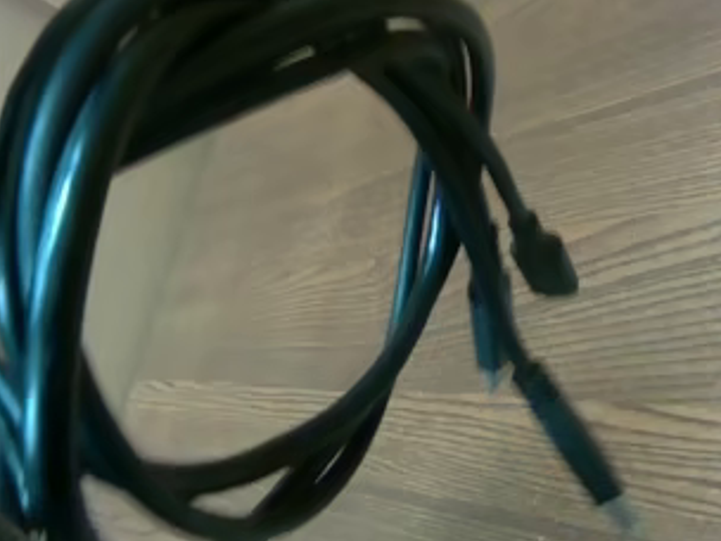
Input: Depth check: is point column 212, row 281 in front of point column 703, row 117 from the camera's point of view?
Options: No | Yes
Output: No
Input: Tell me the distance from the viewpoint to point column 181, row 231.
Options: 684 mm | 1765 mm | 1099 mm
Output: 1099 mm
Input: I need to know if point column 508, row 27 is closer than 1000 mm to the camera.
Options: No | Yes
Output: Yes
